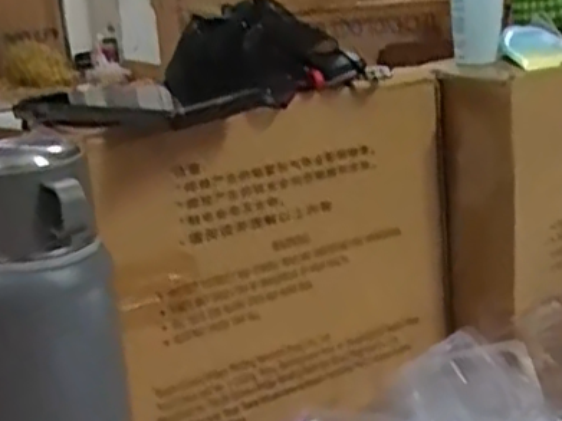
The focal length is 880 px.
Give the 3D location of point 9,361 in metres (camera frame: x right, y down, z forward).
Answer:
(-0.157, 0.087, 0.515)

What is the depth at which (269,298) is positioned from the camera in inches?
24.66

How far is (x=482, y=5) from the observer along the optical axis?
677 millimetres

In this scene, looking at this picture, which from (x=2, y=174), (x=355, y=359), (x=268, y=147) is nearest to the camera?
(x=2, y=174)

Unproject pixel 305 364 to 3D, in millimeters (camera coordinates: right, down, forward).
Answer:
(18, 115, 659)

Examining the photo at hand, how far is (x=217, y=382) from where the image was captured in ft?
2.048

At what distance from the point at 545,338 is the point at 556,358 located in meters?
0.020

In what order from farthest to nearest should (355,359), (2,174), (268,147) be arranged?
1. (355,359)
2. (268,147)
3. (2,174)

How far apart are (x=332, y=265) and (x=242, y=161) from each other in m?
0.116

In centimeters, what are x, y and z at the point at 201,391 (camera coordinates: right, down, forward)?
(-5.5, 12.7, 62.0)

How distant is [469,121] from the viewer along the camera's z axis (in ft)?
2.203

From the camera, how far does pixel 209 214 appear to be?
1.939 feet

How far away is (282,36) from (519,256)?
0.242 m

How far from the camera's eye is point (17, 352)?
0.506 m

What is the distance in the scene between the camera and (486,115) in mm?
649

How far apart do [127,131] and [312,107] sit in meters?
0.129

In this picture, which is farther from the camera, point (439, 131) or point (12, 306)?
point (439, 131)

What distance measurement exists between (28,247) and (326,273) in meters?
0.245

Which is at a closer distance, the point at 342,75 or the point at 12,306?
the point at 12,306

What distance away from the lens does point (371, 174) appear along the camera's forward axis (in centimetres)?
65.2

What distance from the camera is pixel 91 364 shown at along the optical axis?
0.491 m

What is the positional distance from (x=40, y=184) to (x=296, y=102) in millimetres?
207

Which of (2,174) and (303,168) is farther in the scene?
(303,168)
